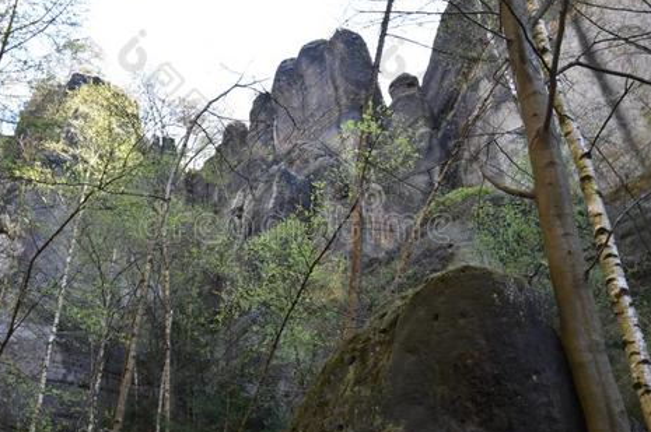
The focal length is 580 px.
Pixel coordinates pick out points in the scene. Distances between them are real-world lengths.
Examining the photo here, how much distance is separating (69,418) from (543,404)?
700 inches

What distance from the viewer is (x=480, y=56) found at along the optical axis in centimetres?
579

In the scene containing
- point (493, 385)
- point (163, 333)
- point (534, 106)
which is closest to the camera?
point (493, 385)

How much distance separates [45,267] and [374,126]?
17.5 meters

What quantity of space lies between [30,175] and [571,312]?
587cm

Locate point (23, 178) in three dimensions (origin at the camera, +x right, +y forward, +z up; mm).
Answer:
(-3407, 6414, 426)

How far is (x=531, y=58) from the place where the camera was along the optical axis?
3.32 metres

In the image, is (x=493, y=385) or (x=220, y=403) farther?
(x=220, y=403)

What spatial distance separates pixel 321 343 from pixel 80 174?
6.60 meters

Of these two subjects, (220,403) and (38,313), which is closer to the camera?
(220,403)

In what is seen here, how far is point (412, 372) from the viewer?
2755mm

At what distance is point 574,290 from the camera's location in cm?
273

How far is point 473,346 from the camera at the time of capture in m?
2.68

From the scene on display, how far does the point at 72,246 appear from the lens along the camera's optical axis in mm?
13863

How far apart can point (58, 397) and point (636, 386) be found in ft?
48.2

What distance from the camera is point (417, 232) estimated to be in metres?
8.42

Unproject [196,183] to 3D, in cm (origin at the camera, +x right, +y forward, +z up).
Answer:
(-663, 2956, 165)

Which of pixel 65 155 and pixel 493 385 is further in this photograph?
pixel 65 155

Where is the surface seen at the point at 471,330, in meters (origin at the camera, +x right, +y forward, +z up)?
(0.68, 2.72, -0.53)

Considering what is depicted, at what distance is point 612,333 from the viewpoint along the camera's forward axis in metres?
8.68

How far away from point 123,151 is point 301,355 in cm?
719

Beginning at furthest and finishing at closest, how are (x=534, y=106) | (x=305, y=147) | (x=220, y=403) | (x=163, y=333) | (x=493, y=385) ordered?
(x=305, y=147) > (x=163, y=333) > (x=220, y=403) > (x=534, y=106) > (x=493, y=385)

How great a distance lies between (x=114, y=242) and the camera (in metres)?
16.6
